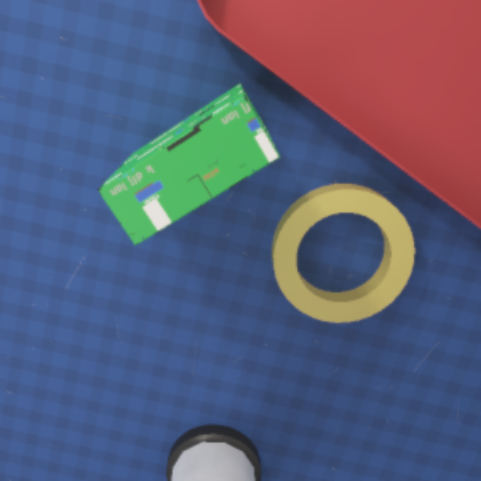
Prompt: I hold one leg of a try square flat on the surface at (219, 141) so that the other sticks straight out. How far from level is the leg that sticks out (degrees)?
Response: 90

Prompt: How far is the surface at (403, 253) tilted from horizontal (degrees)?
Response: 0

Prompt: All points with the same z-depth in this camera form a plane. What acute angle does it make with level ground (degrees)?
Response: 15

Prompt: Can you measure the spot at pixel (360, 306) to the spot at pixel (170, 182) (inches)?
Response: 9

